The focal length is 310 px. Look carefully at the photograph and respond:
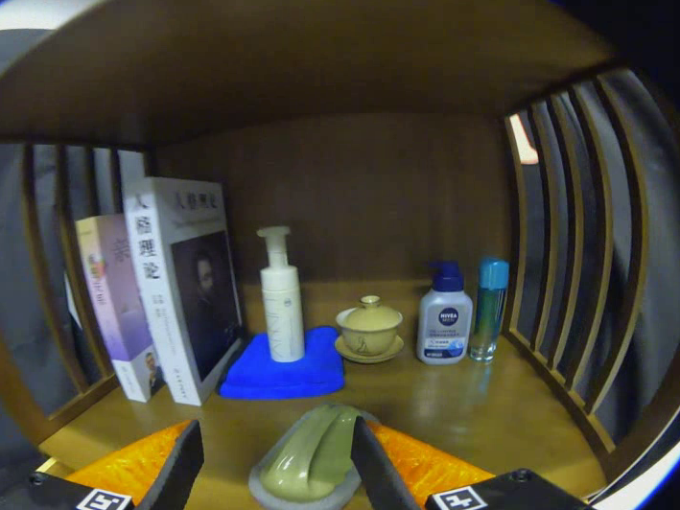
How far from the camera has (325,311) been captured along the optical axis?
0.448 m

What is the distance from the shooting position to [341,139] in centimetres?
41.0

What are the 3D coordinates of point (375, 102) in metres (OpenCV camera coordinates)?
(0.054, -0.224, 0.356)

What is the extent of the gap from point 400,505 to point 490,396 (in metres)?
0.267

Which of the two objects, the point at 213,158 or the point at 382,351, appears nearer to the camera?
the point at 382,351

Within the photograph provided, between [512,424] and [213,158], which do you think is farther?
[213,158]

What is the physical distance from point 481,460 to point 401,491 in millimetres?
181

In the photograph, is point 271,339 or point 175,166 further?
point 175,166

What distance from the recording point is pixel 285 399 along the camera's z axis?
0.289 meters

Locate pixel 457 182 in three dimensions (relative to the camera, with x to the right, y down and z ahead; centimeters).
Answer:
(16.4, -11.8, 40.6)

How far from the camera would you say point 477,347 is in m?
0.352

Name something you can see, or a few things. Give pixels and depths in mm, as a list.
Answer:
- saucer [370, 359]: 351 mm
- folded blue cloth [283, 373]: 305 mm
- slim bottle [489, 309]: 338 mm
- white pump bottle [283, 301]: 340 mm

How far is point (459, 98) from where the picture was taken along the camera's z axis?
32.5cm

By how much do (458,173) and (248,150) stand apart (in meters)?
0.294

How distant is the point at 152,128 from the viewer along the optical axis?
0.330 metres

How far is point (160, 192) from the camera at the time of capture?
0.814 ft

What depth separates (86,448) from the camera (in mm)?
168

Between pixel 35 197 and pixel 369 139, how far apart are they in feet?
1.356
